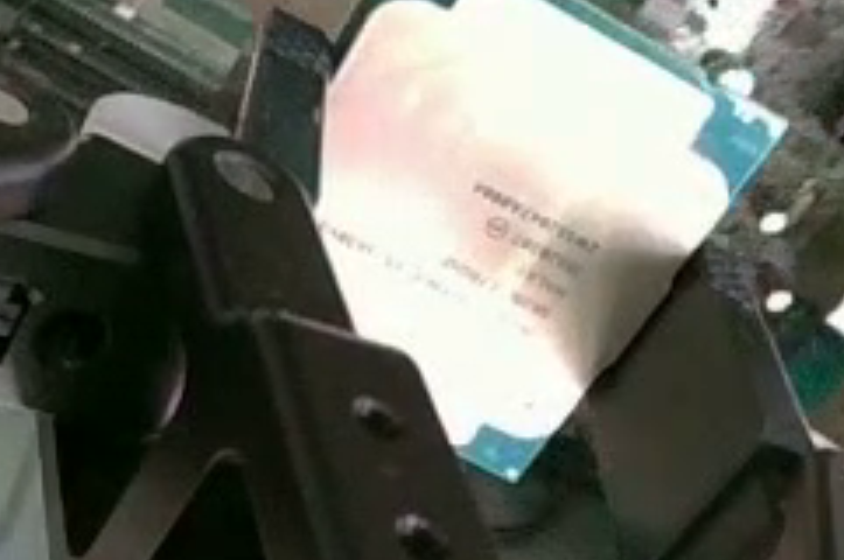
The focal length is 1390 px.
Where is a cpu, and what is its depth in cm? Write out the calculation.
Pixel: (534, 173)
Endpoints: (325, 91), (649, 307)
Size in the image = sqrt((649 - 325)^2 + (307 - 91)^2) = 389 px
True size: about 4.3 cm
Distance = focal length * true size / size in the image = 1390 * 4.3 / 389 = 15.4 cm
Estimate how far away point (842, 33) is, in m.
0.313
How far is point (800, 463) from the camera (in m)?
0.123
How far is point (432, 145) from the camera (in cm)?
14.2
